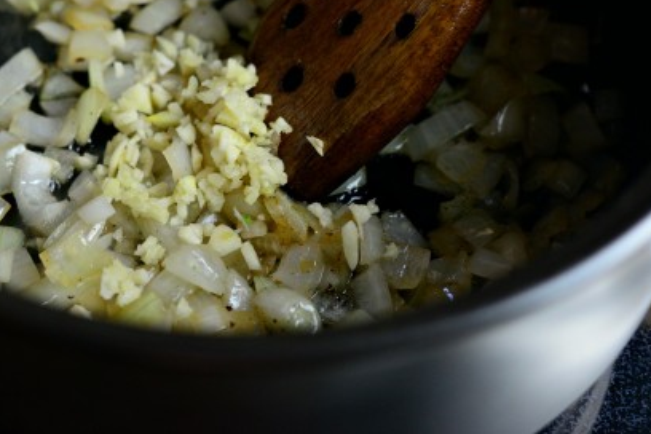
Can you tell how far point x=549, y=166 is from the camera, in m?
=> 0.347 metres
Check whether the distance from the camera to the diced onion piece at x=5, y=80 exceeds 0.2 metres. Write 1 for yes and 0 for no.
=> 1
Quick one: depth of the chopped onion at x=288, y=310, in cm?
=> 31.1 centimetres
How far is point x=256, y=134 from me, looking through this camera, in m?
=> 0.337 metres
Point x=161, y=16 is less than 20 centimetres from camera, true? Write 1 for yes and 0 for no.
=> 0
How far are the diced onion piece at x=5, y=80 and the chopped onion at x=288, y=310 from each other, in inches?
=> 3.5 inches
